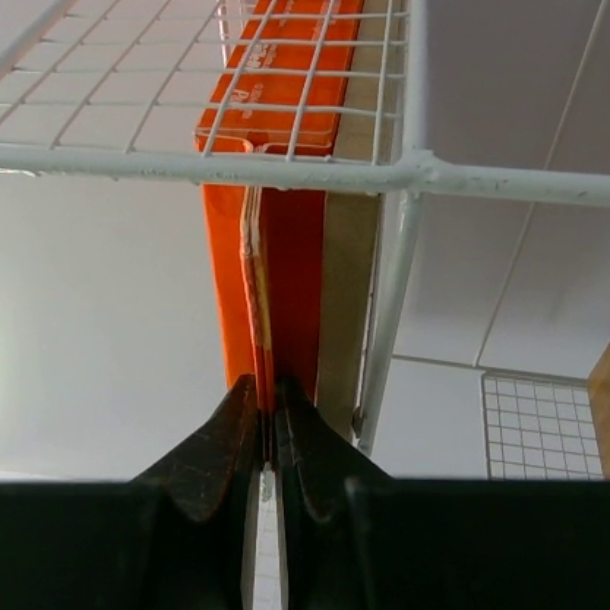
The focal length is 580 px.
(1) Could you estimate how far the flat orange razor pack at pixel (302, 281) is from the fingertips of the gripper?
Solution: 50 mm
